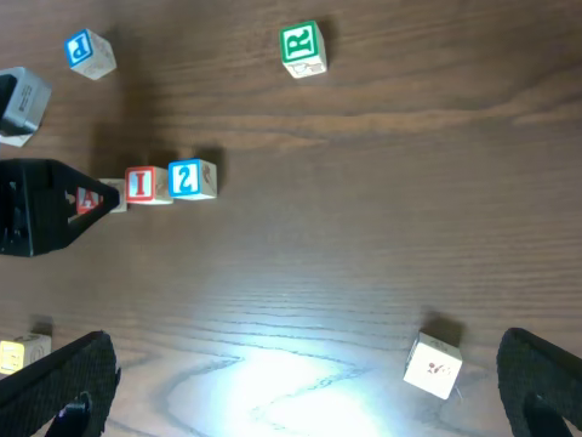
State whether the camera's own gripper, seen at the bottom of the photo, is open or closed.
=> The gripper is open.
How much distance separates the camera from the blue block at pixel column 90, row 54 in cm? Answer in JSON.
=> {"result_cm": 36.1}
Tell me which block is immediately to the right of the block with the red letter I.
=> The block with the blue number 2 is immediately to the right of the block with the red letter I.
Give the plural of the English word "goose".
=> Geese
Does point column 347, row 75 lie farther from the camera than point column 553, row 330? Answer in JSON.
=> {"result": true}
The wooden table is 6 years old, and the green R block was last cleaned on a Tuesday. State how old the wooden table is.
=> The wooden table is 6 years old.
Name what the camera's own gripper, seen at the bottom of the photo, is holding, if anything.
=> Nothing at all
